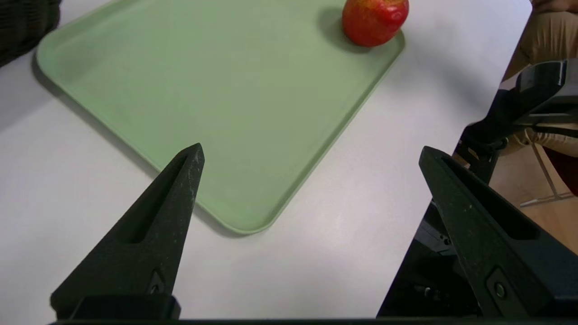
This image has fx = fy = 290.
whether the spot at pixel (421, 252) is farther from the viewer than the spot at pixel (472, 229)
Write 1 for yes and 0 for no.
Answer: 1
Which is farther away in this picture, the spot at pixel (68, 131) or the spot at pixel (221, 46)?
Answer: The spot at pixel (221, 46).
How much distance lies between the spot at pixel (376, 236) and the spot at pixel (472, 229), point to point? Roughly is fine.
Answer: 0.24 m.
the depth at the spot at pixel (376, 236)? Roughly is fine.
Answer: 0.32 m.
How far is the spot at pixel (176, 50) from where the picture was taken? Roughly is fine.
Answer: 0.31 m.
